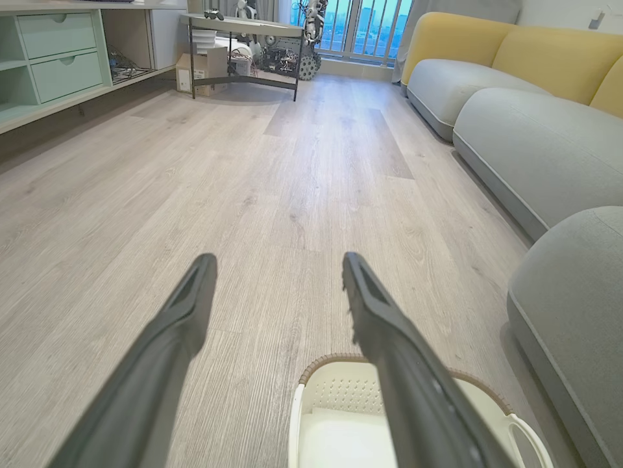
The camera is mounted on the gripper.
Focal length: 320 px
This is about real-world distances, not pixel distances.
Q1. Measure how far the spot at pixel 527,442 and the spot at pixel 465,41 are from each other.
A1. Looks like 2.996 metres.

Q2. How far does the spot at pixel 527,442 lie from the point of view of this shot?
A2. Roughly 0.404 metres from the viewpoint.

Q3. Depth estimate for the spot at pixel 45,118, please.
A3. Depth: 1.470 metres.

Q4. what is distance between the spot at pixel 23,242 and the spot at pixel 122,334
A4. Just about 0.452 metres.

Q5. Which of the spot at pixel 122,334 and the spot at pixel 23,242 is at the front, depth-wise?
A5. The spot at pixel 122,334 is nearer the lens.

Q6. depth from camera for the spot at pixel 263,356
A6. About 0.623 metres from the camera.

Q7. please estimate depth for the spot at pixel 465,41
A7. Somewhere near 2.569 metres.

